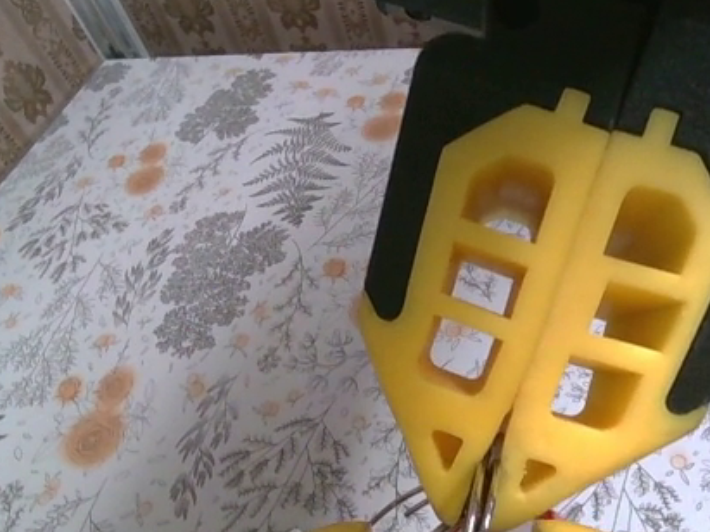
Q1. Between the surface at <45, 308> and the surface at <227, 261>, what's the distance? Roughly is fine.
A1. About 16 cm

Q2. Give me the difference in range between the surface at <45, 308> and the surface at <265, 365>, the first being farther. Roughly is fine.
A2. About 10 cm

Q3. Determine the additional camera distance of the surface at <80, 334> over the surface at <441, 434>. Roughly is fine.
A3. About 47 cm

Q4. What's the camera depth reading for the surface at <227, 261>? Roughly is fine.
A4. About 58 cm

Q5. delta depth the surface at <99, 285> vs the surface at <304, 329>? Roughly is fine.
A5. About 9 cm

Q6. What's the spatial distance between the surface at <304, 329> and the surface at <441, 434>? Roughly is fine.
A6. About 42 cm

